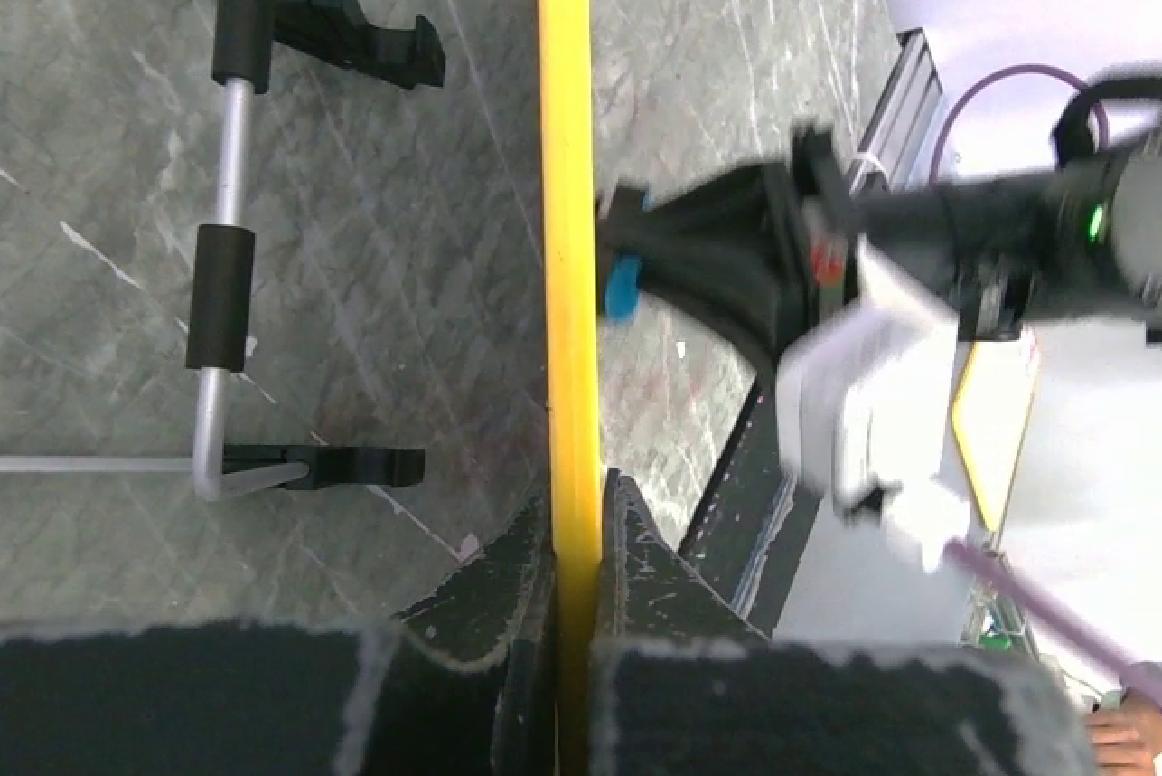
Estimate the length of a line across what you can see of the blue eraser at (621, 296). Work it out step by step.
Physical size ~ 2.6 cm
Edge pixels: (620, 321), (624, 258)
Size in the image = sqrt((624 - 620)**2 + (321 - 258)**2) = 63 px
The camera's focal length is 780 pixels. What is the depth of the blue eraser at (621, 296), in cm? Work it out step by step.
Distance from the camera = focal length * physical size / size in the image = 780 * 2.6 / 63 = 32.2 cm
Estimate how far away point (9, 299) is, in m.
0.212
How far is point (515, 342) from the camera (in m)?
0.352
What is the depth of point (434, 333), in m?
0.319
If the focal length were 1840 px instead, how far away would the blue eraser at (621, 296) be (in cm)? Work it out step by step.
Distance from the camera = focal length * physical size / size in the image = 1840 * 2.6 / 63 = 75.9 cm
